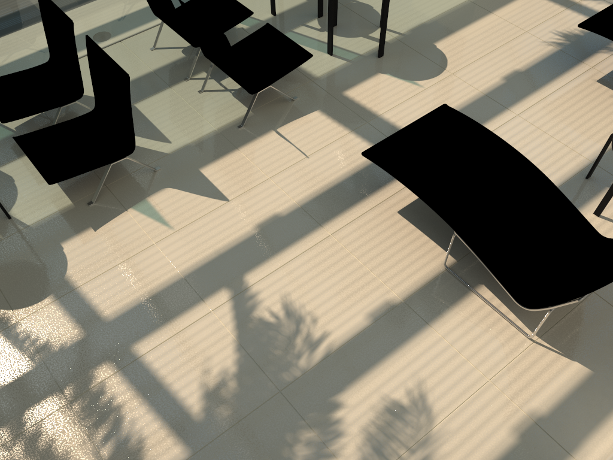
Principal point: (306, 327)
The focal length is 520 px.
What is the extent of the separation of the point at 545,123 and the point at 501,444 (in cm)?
316

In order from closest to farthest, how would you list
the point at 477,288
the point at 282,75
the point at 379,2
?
1. the point at 477,288
2. the point at 282,75
3. the point at 379,2

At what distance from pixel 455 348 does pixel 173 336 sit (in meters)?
1.97

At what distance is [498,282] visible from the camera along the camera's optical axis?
3.56 metres

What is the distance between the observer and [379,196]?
436 cm

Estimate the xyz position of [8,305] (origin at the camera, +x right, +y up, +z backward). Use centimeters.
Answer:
(-220, 16, -386)

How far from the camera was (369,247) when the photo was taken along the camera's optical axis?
4.08 metres

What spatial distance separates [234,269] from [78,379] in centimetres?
135

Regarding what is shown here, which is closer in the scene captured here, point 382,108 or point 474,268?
point 474,268

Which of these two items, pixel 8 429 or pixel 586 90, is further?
pixel 586 90

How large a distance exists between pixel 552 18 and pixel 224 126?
3818mm

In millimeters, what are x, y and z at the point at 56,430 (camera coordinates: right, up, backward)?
(-1607, -667, -3357)

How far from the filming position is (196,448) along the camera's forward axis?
3283 millimetres

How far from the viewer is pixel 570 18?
5651mm

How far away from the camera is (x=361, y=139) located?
4.72 m

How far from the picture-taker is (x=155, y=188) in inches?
175

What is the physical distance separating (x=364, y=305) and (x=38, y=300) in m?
2.42

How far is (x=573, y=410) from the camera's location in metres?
3.36

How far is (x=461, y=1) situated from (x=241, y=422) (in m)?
5.39

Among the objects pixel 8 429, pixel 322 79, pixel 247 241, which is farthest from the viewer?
pixel 322 79

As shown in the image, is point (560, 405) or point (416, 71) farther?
point (416, 71)

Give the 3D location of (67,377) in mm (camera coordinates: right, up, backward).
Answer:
(-1624, -339, -3554)

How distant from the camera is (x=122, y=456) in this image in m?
3.27
